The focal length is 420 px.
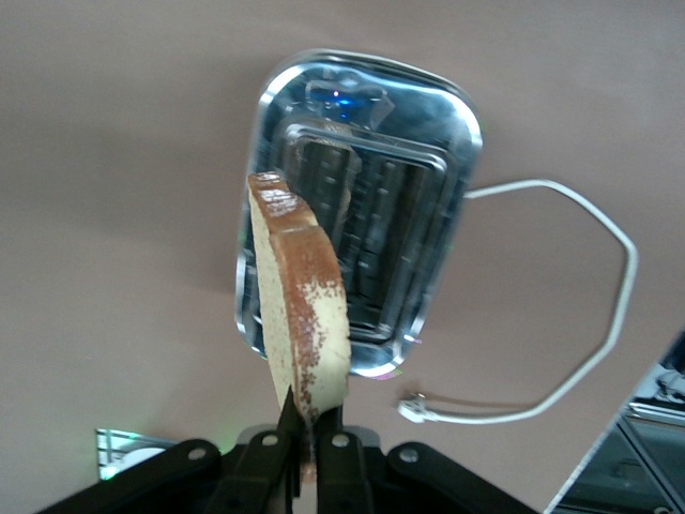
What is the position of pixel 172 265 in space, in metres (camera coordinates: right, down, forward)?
(-0.216, 0.008, 0.517)

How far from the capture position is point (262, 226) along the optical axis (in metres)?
0.144

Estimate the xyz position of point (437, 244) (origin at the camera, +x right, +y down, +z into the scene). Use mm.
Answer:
(68, -10, 305)

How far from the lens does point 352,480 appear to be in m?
0.094

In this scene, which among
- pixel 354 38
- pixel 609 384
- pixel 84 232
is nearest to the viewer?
pixel 354 38

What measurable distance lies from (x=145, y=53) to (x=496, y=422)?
2.178ft

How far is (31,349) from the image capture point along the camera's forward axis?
57.9cm

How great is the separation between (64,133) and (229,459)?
0.471 m

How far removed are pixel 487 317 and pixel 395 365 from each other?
0.239 meters

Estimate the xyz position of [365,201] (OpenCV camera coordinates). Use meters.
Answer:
(0.014, -0.040, 0.292)

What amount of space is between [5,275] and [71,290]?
8.1 cm

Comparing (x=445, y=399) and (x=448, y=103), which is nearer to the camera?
(x=448, y=103)

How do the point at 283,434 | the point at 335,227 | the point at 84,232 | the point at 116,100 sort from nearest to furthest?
the point at 283,434
the point at 335,227
the point at 116,100
the point at 84,232

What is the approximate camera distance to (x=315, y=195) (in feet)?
0.958

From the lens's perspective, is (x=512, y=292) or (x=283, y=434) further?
(x=512, y=292)

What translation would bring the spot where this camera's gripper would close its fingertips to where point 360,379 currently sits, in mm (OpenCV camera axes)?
(32, 114, 432)

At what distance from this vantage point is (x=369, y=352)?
34.5 centimetres

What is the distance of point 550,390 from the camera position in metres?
0.599

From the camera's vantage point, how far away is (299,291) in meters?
0.122

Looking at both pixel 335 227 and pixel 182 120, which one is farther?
pixel 182 120

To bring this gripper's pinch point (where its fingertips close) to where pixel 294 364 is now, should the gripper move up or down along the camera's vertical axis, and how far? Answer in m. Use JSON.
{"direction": "up", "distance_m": 0.028}

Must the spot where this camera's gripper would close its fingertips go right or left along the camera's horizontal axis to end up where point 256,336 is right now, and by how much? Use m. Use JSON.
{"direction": "left", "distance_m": 0.063}

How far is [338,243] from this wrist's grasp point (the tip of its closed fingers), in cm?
16.0

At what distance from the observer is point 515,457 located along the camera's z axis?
66.6cm

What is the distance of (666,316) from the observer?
54.0cm

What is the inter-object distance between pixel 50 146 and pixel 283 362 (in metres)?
0.463

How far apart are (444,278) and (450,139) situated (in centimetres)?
27.6
